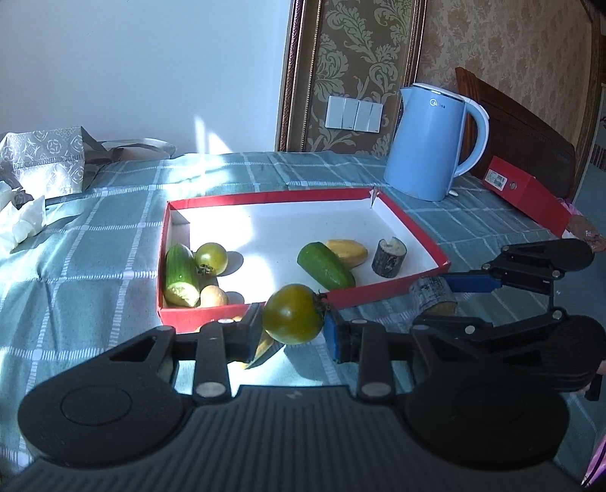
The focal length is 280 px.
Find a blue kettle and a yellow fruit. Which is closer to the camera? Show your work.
Blue kettle: at (421, 168), depth: about 51.2 cm
Yellow fruit: at (350, 251), depth: about 31.0 cm
Compare the depths: 31.0 < 51.2
Closer to the camera: yellow fruit
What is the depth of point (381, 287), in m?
0.266
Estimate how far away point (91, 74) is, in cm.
49.0
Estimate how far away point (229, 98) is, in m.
0.659
